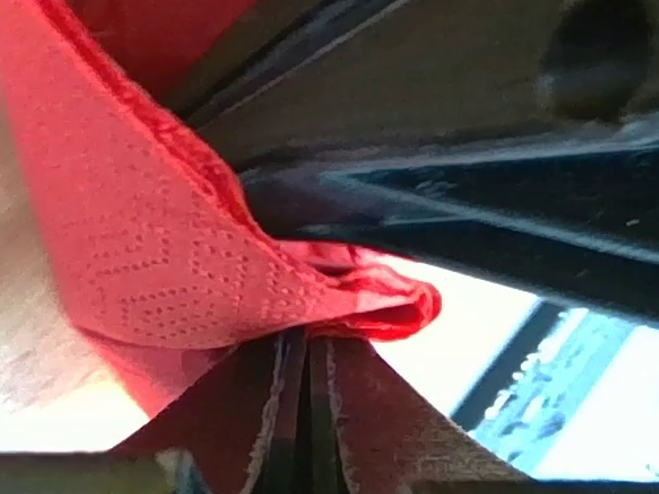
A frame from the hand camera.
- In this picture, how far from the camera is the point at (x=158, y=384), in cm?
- 12.6 cm
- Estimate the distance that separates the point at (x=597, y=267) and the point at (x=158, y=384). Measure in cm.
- 6.4 cm
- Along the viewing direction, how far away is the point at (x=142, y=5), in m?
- 0.094 m
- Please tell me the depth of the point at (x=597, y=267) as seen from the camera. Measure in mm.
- 104 mm
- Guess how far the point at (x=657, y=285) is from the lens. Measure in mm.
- 102 mm
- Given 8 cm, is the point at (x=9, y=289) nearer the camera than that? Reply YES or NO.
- NO
